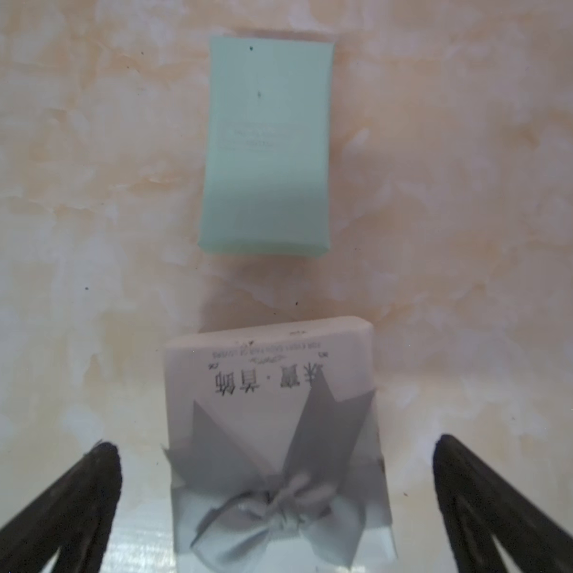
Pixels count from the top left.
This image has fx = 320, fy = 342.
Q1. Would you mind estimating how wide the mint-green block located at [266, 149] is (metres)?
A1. About 0.047 metres

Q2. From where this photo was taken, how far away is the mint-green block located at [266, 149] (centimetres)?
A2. About 12.3 centimetres

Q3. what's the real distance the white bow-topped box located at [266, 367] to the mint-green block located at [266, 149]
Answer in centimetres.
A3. About 7.6 centimetres

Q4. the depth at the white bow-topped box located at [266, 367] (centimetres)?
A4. About 10.8 centimetres

